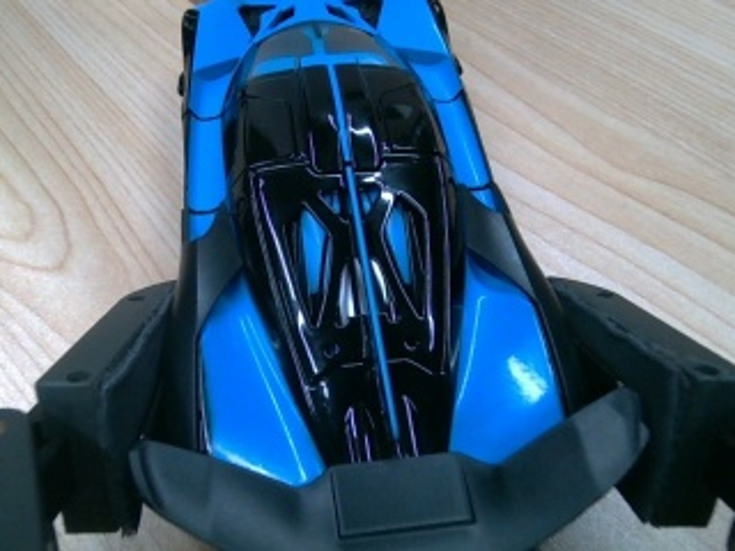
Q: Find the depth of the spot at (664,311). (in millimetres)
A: It's about 120 mm away.
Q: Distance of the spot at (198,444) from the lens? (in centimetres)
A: Estimated at 6.6 cm.
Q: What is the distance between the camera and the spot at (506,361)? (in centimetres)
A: The camera is 7.5 cm from the spot at (506,361).
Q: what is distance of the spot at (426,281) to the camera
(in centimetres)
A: It's about 7.6 cm away.
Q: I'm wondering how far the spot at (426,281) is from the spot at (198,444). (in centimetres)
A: ~4.0 cm
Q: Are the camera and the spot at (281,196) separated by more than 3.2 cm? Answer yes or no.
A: yes
